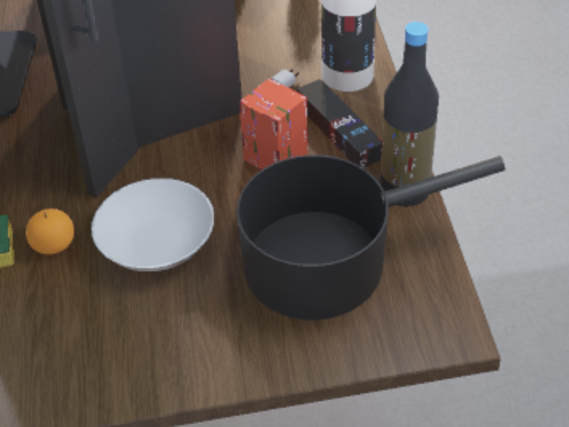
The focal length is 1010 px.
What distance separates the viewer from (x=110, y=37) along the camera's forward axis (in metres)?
1.40

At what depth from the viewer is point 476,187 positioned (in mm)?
2675

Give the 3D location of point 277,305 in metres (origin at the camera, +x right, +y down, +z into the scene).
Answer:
(-0.008, 0.121, 1.354)

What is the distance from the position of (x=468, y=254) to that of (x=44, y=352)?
140.8 centimetres

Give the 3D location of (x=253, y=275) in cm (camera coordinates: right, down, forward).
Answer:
(-4.0, 8.1, 135.1)

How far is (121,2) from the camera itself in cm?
139.4

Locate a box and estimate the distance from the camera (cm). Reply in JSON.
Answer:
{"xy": [341, 124], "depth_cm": 156.0}

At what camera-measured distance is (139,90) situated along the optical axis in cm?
151.4

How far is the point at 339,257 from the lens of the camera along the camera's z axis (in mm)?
1421

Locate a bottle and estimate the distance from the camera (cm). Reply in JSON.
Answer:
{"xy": [410, 117], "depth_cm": 135.7}

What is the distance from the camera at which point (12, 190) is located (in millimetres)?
1538

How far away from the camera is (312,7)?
183.1 cm

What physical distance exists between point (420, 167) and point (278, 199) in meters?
0.21

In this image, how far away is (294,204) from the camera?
1.47m
